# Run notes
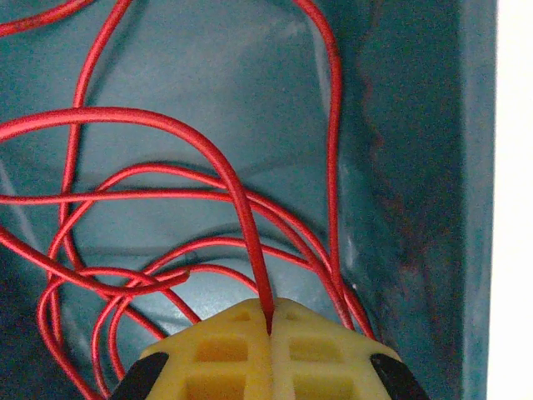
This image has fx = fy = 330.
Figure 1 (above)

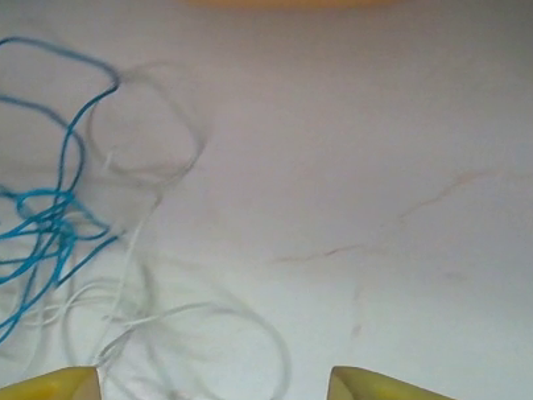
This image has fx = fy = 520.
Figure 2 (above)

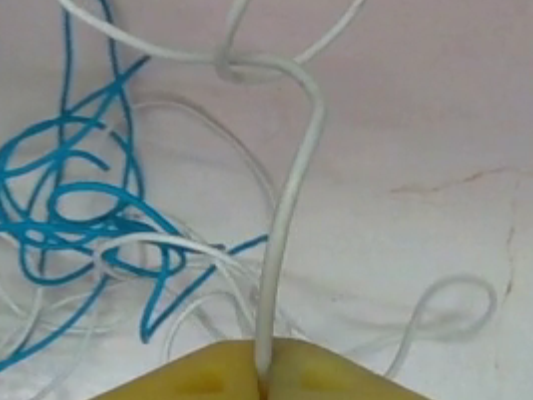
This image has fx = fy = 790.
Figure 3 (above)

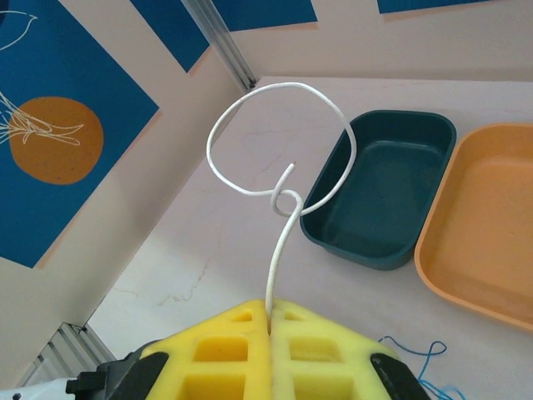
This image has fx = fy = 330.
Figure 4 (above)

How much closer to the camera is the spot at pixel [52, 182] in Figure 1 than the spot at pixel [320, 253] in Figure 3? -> 4.5 inches.
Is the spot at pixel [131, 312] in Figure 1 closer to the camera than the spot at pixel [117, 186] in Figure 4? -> Yes.
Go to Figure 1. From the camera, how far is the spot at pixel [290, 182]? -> 4.8 inches.
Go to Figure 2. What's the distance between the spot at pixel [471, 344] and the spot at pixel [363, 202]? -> 2.8 inches.
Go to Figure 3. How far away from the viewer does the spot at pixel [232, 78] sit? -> 9.2 inches.
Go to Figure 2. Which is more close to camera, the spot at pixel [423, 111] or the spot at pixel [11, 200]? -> The spot at pixel [423, 111].
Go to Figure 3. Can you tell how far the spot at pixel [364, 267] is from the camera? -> 9.4 inches.
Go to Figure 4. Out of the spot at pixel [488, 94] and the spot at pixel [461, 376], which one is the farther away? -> The spot at pixel [488, 94].
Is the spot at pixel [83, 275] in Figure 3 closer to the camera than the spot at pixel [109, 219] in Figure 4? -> Yes.
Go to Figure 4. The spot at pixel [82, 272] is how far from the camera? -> 27.2 inches.
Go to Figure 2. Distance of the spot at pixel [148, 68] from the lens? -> 9.5 inches.
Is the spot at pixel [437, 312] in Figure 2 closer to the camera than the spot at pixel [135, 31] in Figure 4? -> Yes.
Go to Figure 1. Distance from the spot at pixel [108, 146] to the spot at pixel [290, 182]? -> 2.7 inches.
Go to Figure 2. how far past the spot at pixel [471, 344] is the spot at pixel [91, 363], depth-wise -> 1.4 inches.
